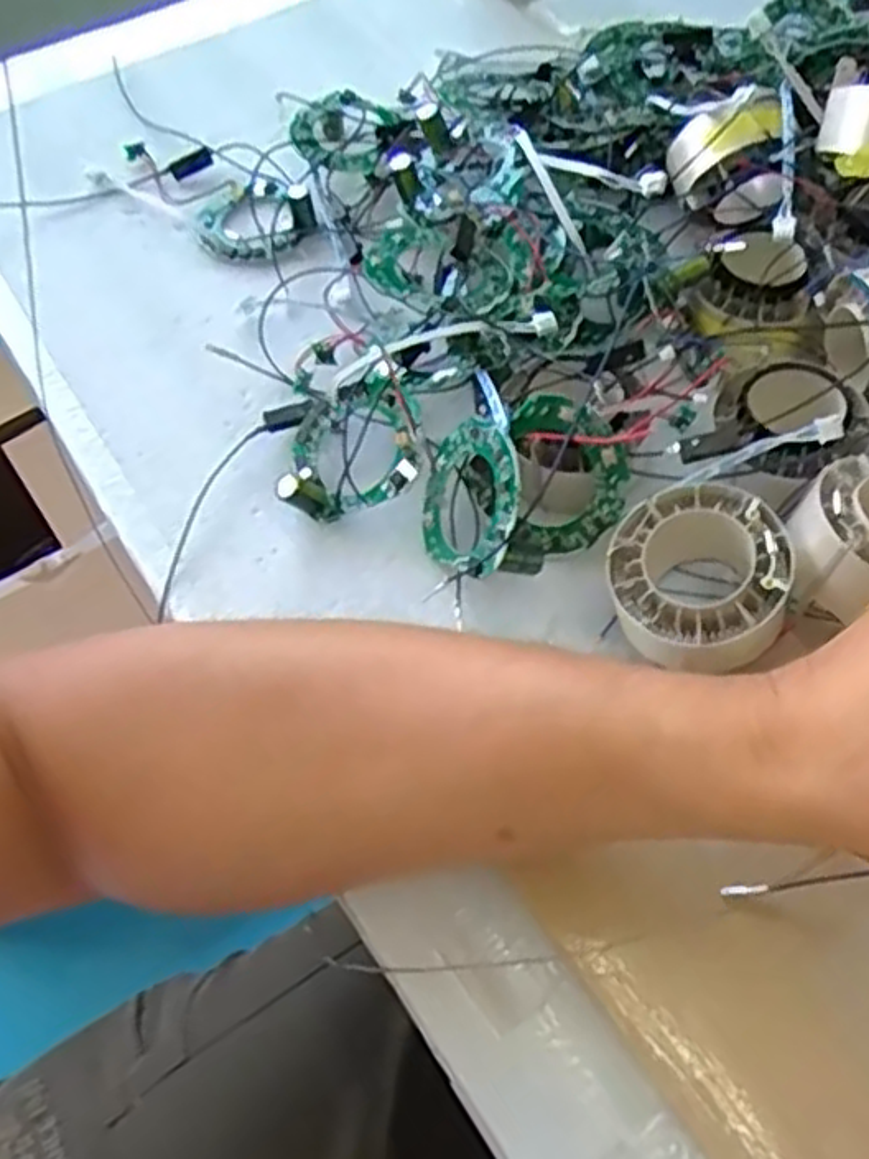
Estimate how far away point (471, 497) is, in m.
0.378
